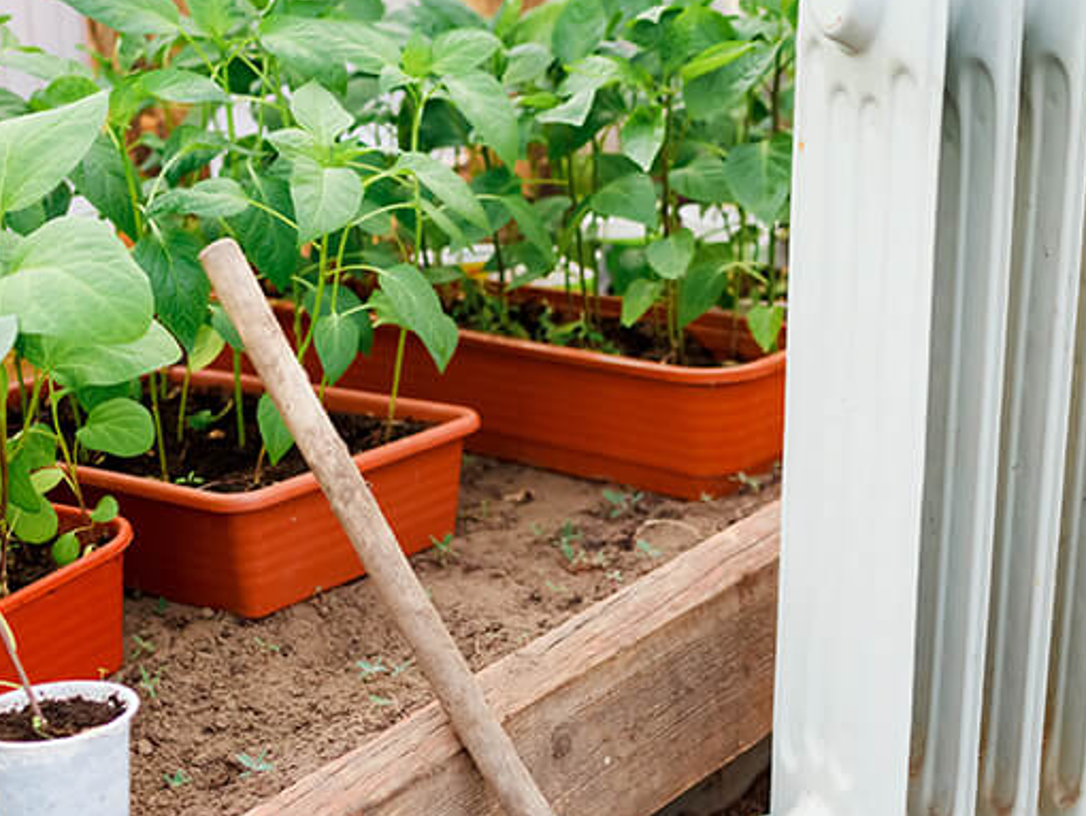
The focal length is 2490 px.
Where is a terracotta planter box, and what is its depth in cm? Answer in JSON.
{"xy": [607, 405], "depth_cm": 175.3}
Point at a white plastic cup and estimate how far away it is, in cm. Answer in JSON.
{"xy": [58, 789], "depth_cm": 123.8}
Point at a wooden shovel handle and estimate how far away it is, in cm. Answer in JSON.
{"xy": [377, 540], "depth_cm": 136.2}
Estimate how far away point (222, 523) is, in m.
1.530
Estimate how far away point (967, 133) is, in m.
1.236
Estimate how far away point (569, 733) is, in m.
1.475
